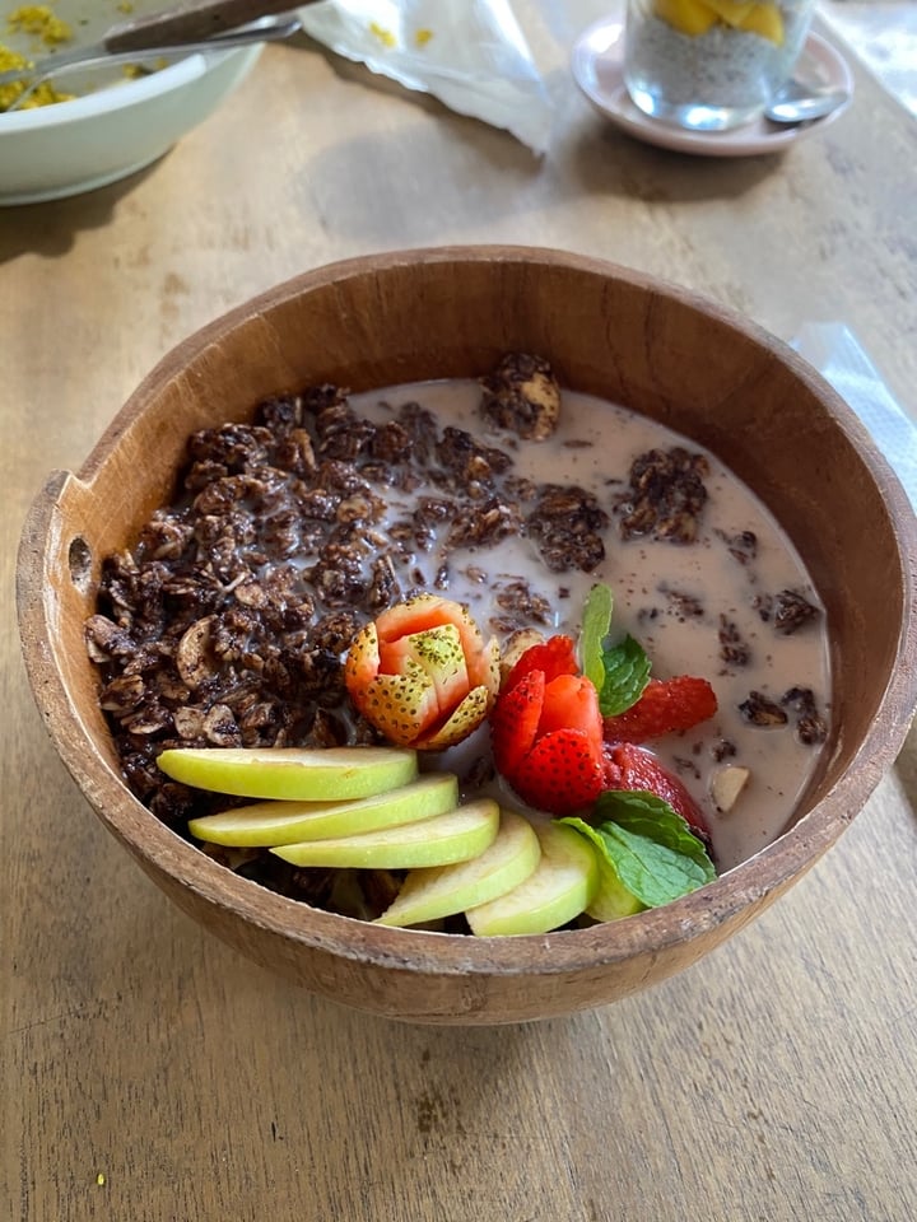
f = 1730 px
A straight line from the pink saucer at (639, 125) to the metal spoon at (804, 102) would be 0.090 m long.
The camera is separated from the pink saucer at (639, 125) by 0.877 m.
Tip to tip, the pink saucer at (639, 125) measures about 0.137 m.
